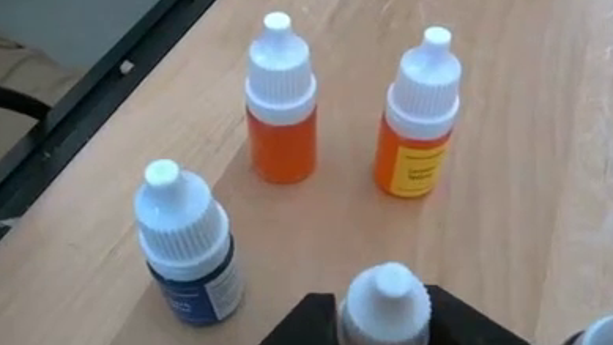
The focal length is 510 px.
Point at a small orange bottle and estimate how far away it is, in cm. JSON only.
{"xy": [281, 84], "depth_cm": 12.1}
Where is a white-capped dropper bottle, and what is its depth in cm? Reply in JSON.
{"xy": [183, 221], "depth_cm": 9.4}
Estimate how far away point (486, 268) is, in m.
0.14
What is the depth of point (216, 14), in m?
0.19
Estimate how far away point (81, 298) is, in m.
0.13
